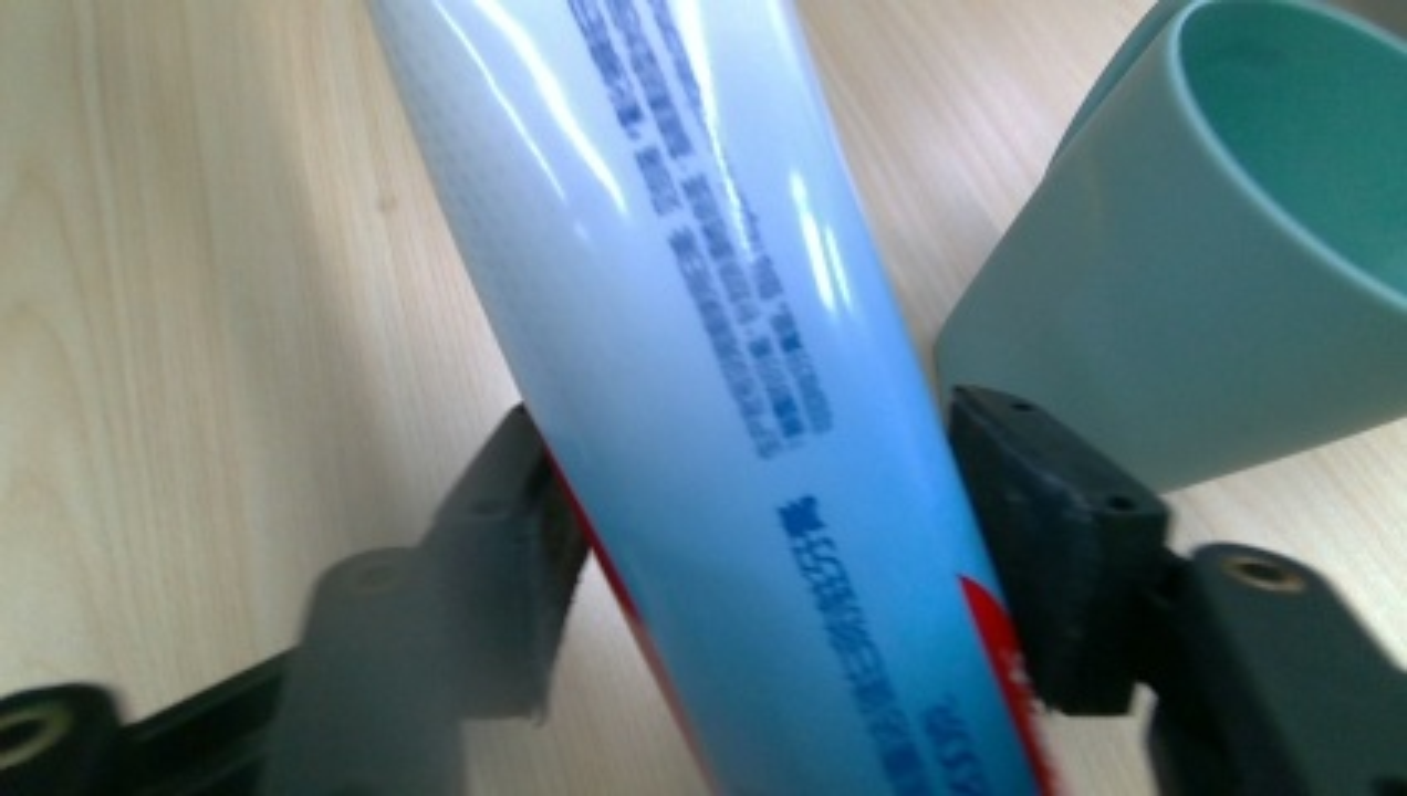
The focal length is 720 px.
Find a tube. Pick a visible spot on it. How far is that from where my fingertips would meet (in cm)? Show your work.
Where the fingertips would meet: pixel (759, 439), depth ≈ 11.2 cm
Tube: pixel (622, 124), depth ≈ 6.4 cm
Ahead = object depth - fingertip depth = 6.4 - 11.2 = -4.8 cm
Right of the fingertips ≈ -1.6 cm
Down from the fingertips ≈ -3.1 cm
Straight-line distance = √(ahead² + right² + down²) = √((-4.8)² + (-1.6)² + (-3.1)²) = 5.9 cm
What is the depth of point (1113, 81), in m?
0.192
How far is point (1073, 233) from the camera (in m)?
0.146
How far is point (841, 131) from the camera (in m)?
0.251
